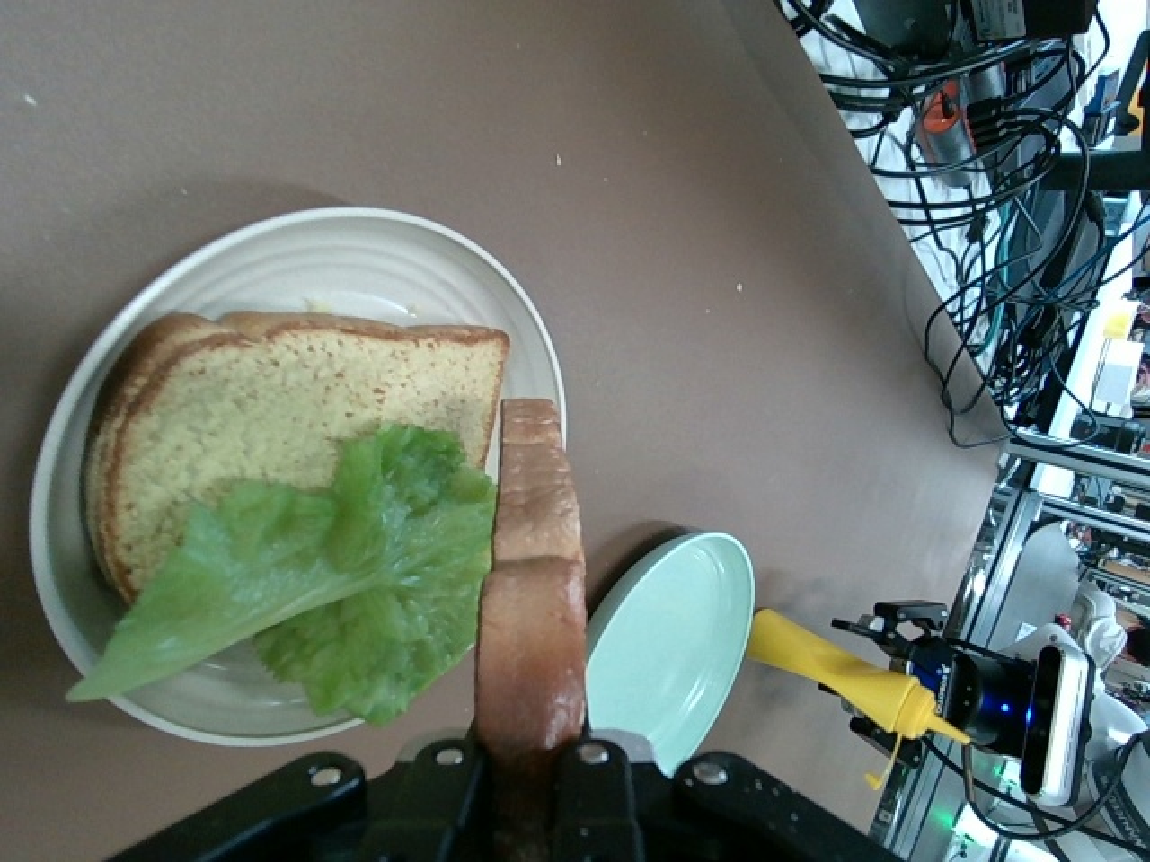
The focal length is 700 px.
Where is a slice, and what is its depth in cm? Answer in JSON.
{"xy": [245, 395], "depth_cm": 21.4}
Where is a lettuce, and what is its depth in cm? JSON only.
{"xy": [353, 579], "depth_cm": 22.7}
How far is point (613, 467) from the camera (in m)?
0.400
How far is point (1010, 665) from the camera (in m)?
0.525
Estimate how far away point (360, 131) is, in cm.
24.3
